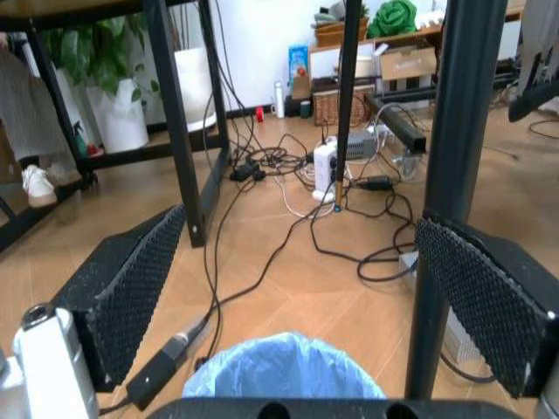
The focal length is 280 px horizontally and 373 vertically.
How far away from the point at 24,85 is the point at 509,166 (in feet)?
7.14

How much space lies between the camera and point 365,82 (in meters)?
1.96

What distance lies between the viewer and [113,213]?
55.65 inches

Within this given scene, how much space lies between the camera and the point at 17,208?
1.73 meters

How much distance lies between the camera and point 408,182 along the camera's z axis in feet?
4.06

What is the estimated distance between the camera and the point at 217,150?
1.90 metres

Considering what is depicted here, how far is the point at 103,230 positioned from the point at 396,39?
84.27 inches

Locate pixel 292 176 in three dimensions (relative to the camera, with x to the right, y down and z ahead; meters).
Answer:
(0.066, -0.134, 1.443)

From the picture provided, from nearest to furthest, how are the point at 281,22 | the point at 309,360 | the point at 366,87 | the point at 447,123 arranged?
the point at 447,123
the point at 309,360
the point at 366,87
the point at 281,22

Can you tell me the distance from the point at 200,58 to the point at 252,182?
3.873 feet

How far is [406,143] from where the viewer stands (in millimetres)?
1234

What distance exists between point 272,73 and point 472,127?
2.45m

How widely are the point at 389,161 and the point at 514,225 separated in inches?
23.08

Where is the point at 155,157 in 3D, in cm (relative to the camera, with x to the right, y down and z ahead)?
(-74.7, -24.4, 169.2)

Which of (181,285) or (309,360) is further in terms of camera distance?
(181,285)

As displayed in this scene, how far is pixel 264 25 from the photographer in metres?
2.44

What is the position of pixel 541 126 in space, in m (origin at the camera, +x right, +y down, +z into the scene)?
(1.419, -0.348, 1.536)

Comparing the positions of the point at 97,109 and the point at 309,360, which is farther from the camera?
the point at 97,109

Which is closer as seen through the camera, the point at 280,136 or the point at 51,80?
the point at 51,80

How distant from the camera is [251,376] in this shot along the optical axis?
1.174 ft

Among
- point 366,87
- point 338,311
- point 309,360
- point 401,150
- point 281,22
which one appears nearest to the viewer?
point 309,360

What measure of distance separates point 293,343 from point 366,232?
704 mm

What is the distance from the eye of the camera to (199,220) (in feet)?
3.38
